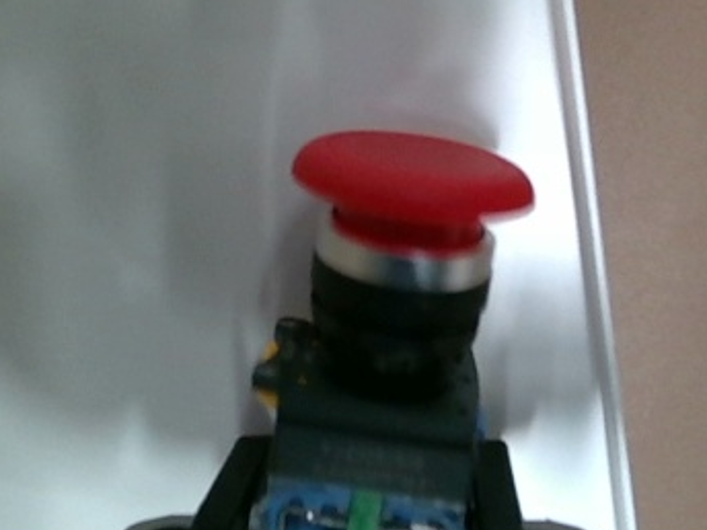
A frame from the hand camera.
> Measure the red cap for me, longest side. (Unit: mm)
38 mm
